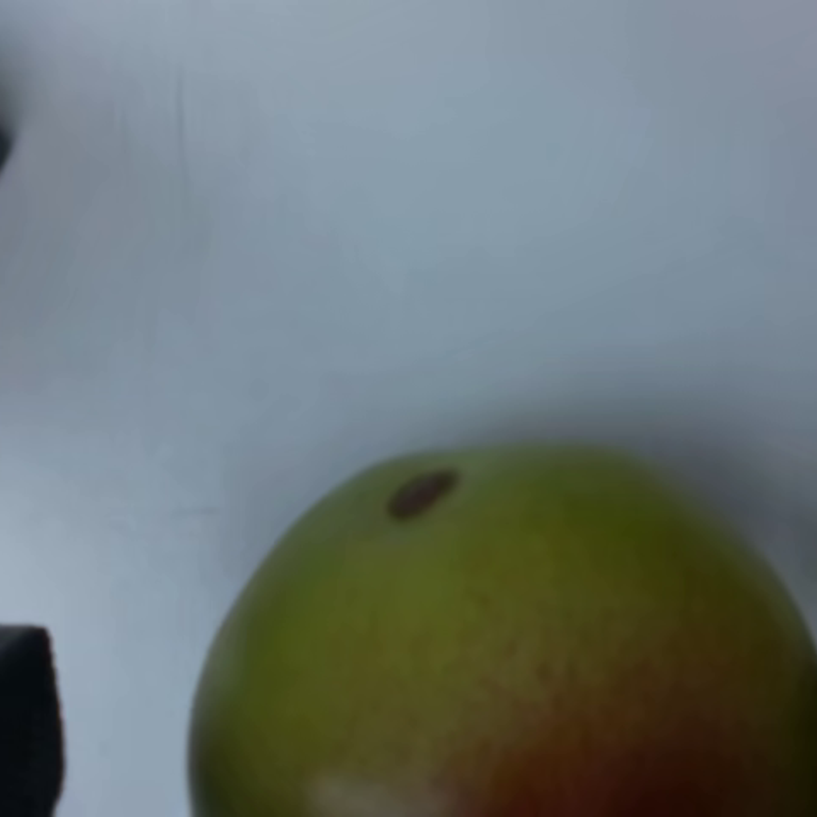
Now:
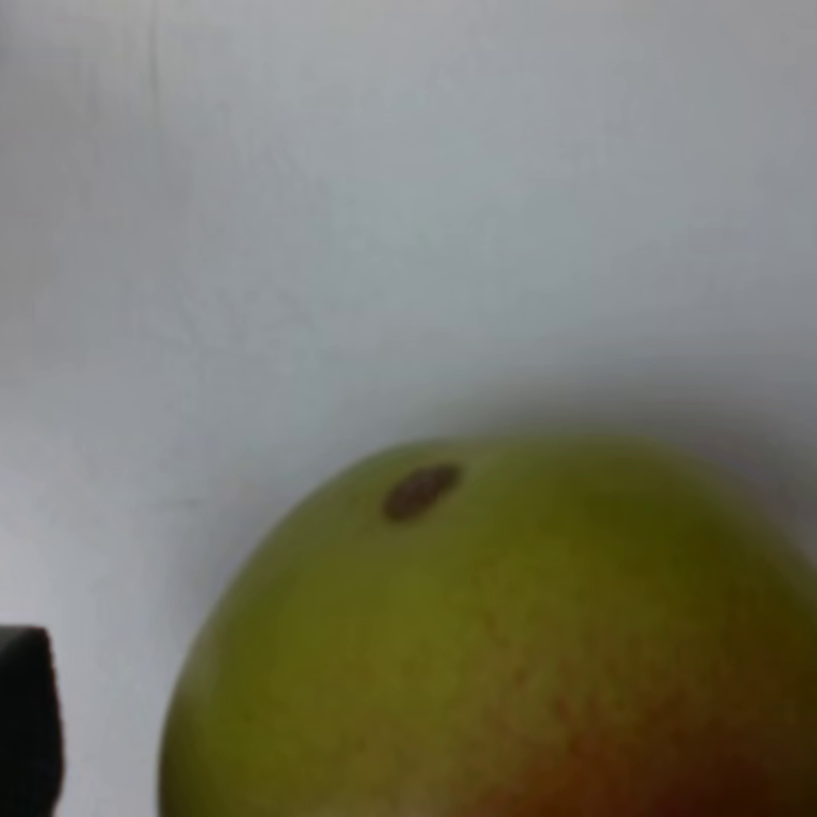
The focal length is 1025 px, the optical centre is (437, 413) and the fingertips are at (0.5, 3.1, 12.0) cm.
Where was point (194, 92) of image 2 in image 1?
[217, 137]
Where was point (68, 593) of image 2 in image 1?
[88, 595]
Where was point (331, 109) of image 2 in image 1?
[342, 150]
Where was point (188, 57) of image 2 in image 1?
[212, 105]
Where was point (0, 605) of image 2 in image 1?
[22, 604]
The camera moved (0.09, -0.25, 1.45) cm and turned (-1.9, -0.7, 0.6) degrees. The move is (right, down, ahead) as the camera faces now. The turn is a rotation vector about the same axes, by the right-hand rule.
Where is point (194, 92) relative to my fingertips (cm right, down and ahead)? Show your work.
In image 1: (217, 137)
Lens distortion: small
With the camera's turn undone = (217, 137) rotated by (1.9, 0.7, -0.6) degrees = (225, 103)
Disparity in x = 225 − 194 = 31 px
Pixels from centre = 225 − 437 = -212 px
Depth = (focal length × move right − pixels from centre × move ahead) / disparity = (1025 × 0.09 − (-212) × 1.45) / 31 = (92.25 − (-307.4)) / 31 = 399.65 / 31 = 12.9 cm
Right of the camera = (x − centre x) × depth / focal length = (194 − 437) × 12.9 / 1025 = -3.1 cm
Down from the camera = (y − centre y) × depth / focal length = (92 − 413) × 12.9 / 1025 = -4.0 cm
From the fingertips = (right, down, depth) − fingertips = (-3.1, -4.0, 12.9) − (0.5, 3.1, 12.0) = (-3.6, -7.1, 0.9) cm
Is that point where the fingertips would close? no
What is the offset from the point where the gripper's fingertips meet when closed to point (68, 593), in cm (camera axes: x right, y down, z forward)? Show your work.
In image 1: (88, 595)
Lens distortion: small
With the camera's turn undone = (88, 595) rotated by (1.9, 0.7, -0.6) degrees = (105, 563)
Disparity in x = 105 − 68 = 37 px
Pixels from centre = 105 − 437 = -332 px
Depth = (focal length × move right − pixels from centre × move ahead) / disparity = (1025 × 0.09 − (-332) × 1.45) / 37 = (92.25 − (-481.4)) / 37 = 573.65 / 37 = 15.5 cm
Right of the camera = (x − centre x) × depth / focal length = (68 − 437) × 15.5 / 1025 = -5.6 cm
Down from the camera = (y − centre y) × depth / focal length = (593 − 413) × 15.5 / 1025 = 2.7 cm
From the fingertips = (right, down, depth) − fingertips = (-5.6, 2.7, 15.5) − (0.5, 3.1, 12.0) = (-6.1, -0.4, 3.5) cm
Is that point where the fingertips would close? no
